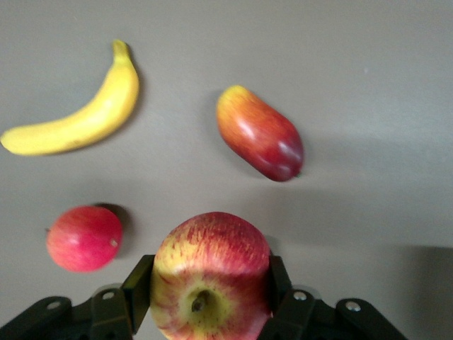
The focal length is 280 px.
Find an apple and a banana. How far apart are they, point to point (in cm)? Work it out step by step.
Apple: at (209, 274), depth ≈ 12.7 cm
Banana: at (90, 124), depth ≈ 30.6 cm
Offset in the image plane ≈ 17.9 cm
Depth offset = 30.6 - 12.7 = 17.9 cm
Distance = √(offset in the image plane² + depth offset²) = √(17.9² + 17.9²) = 25.3 cm
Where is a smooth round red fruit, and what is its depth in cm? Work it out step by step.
Pixel: (85, 236)
Edges: (84, 206), (84, 271)
Apparent span = 271 - 206 = 65 px
Actual span ≈ 7.3 cm
Depth = focal length × actual span / apparent span = 280 × 7.3 / 65 = 31.4 cm
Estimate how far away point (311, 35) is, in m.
0.319
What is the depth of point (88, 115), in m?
0.306
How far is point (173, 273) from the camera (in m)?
0.129
